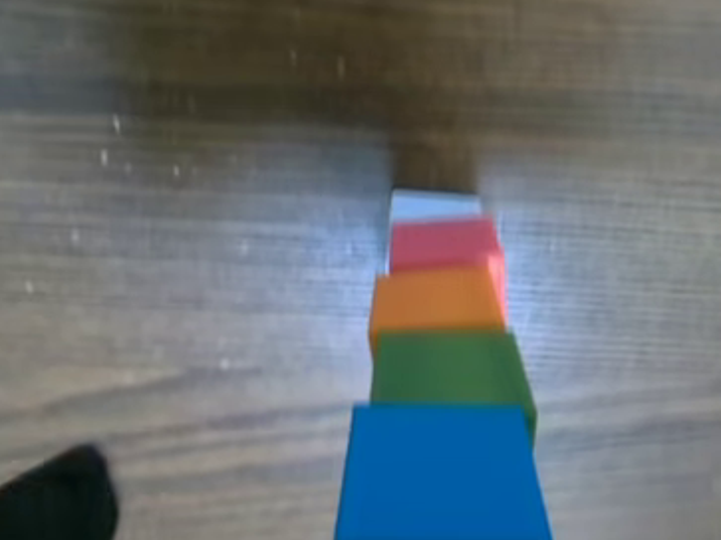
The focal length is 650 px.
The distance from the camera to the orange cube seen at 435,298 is 5 in.
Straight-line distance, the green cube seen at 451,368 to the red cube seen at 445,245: 2 in.
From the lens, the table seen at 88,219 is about 8 in away.
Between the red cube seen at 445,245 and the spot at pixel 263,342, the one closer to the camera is the red cube seen at 445,245.
